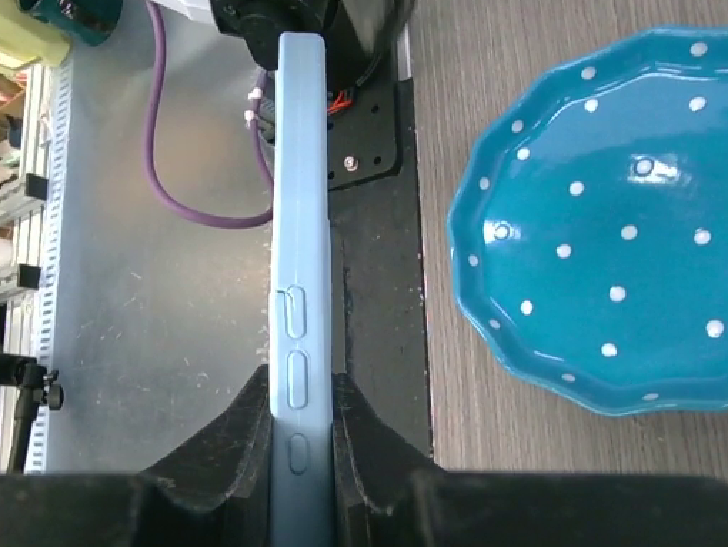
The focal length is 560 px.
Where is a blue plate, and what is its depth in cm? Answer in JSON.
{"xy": [627, 259], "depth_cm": 28.8}
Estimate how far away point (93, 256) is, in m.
0.615
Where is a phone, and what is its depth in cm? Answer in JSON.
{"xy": [299, 259], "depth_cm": 11.9}
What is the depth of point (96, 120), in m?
0.652
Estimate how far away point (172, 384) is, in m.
0.504
